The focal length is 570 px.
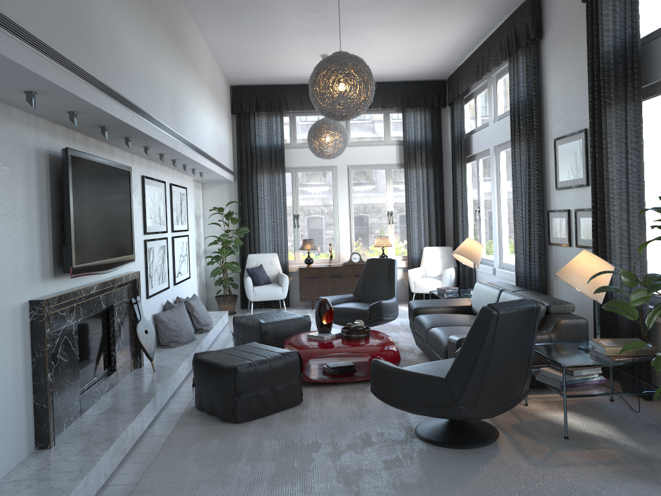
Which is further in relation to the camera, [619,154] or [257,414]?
[619,154]

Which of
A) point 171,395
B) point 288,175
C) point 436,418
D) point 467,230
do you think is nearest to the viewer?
point 436,418

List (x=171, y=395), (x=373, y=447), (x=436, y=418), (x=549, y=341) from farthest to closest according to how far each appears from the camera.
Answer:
(x=171, y=395)
(x=549, y=341)
(x=436, y=418)
(x=373, y=447)

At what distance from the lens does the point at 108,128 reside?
3560mm

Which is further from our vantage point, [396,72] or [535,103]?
[396,72]

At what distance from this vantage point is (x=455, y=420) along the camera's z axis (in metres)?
3.29

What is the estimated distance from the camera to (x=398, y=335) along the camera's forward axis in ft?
20.1

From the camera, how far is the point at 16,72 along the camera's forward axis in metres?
2.22

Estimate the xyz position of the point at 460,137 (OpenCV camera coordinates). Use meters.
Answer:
(1.81, -1.22, 7.95)

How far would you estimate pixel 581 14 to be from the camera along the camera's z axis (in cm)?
464

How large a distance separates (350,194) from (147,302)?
13.8ft

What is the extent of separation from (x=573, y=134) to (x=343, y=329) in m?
2.53

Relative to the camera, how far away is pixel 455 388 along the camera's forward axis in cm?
292

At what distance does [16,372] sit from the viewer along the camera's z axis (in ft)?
9.07

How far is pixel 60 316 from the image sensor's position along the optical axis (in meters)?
3.20

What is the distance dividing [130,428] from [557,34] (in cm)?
463

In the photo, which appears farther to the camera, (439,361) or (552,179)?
(552,179)

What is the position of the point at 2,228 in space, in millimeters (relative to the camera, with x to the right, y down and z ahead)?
(-1541, 15, 2690)

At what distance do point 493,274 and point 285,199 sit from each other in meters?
3.18

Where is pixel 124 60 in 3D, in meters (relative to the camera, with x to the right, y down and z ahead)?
(-1.22, -0.97, 3.38)

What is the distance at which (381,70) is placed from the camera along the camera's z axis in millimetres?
7874

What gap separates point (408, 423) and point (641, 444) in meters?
1.27

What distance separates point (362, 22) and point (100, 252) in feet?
12.1
